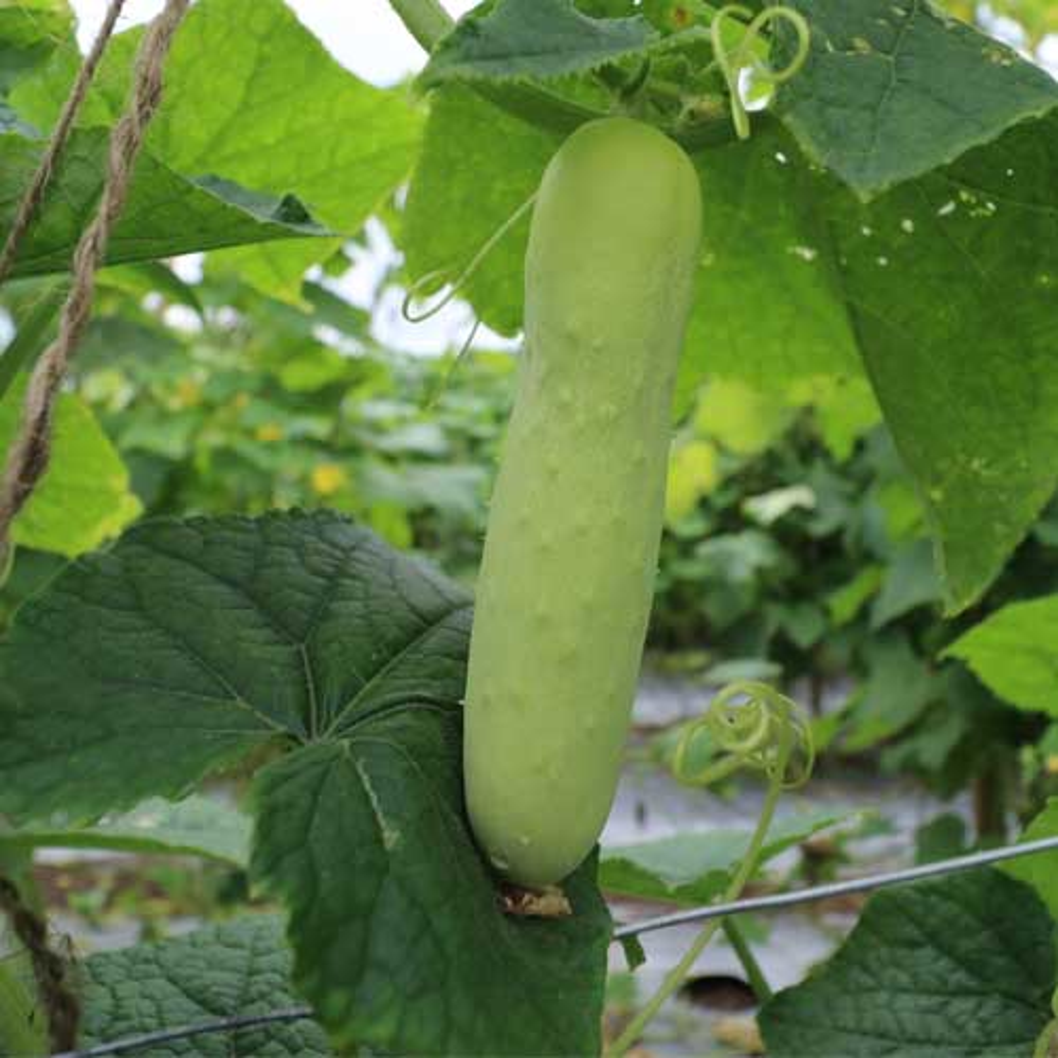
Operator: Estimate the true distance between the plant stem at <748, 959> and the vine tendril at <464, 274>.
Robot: 10.2 in.
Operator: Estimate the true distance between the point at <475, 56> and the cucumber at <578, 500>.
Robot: 4.1 in.
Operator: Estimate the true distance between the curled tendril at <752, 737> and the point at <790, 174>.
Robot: 6.8 in.
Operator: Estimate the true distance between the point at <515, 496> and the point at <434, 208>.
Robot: 7.6 in.
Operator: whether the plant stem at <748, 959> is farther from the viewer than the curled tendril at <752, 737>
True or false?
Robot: True.
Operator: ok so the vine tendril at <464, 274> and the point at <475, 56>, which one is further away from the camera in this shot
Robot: The vine tendril at <464, 274>.
